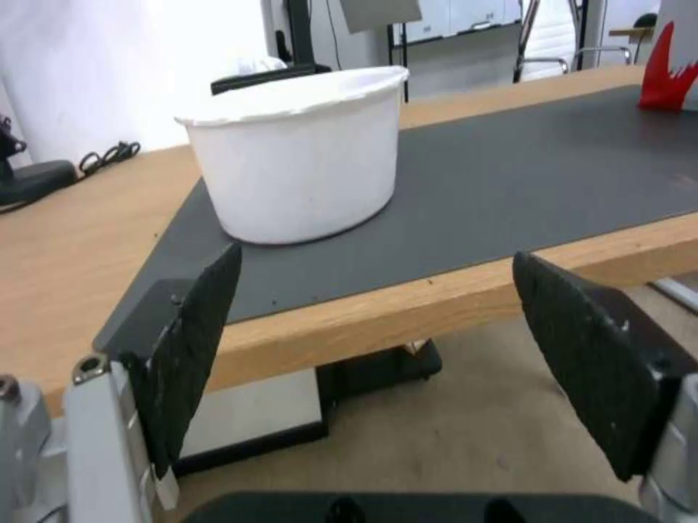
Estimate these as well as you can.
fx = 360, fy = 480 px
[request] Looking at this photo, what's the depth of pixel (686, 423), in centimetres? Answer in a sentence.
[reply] The z-distance from the camera to pixel (686, 423) is 6.8 cm.
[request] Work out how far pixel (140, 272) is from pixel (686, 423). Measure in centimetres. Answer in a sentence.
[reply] Going straight from pixel (140, 272) to pixel (686, 423) covers 35.3 cm.
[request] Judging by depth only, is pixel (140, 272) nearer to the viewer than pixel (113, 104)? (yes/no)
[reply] yes
